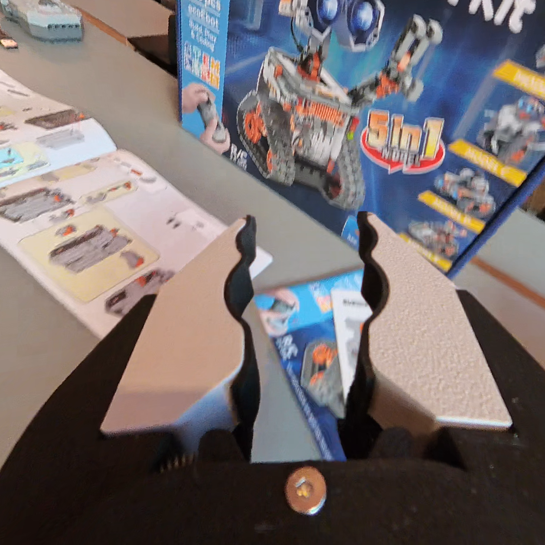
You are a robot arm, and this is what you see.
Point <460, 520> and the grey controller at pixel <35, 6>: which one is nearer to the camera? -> Point <460, 520>
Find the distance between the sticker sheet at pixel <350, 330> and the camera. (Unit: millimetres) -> 254 millimetres
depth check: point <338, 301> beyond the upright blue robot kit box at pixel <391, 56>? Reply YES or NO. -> YES
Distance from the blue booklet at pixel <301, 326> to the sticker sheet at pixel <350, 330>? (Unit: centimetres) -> 3.7 centimetres
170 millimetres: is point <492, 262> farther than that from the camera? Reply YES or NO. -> YES
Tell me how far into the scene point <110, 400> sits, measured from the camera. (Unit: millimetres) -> 73 millimetres
